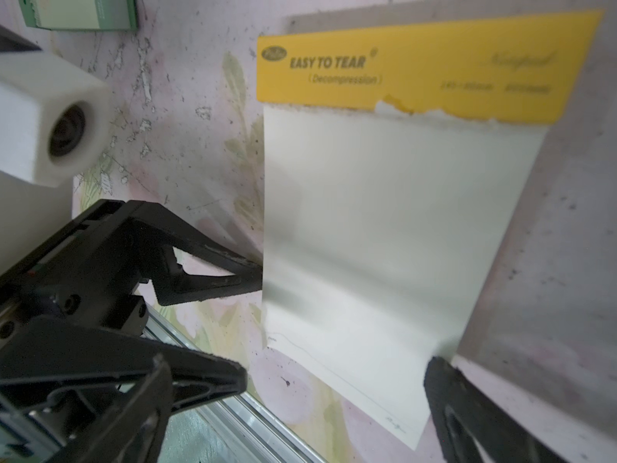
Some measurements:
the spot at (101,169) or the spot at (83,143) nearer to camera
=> spot at (83,143)
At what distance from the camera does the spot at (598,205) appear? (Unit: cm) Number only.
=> 7.3
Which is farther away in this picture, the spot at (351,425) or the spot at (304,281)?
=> spot at (351,425)
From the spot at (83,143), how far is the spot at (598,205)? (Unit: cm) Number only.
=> 16.1
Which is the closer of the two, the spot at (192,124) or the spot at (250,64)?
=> spot at (250,64)
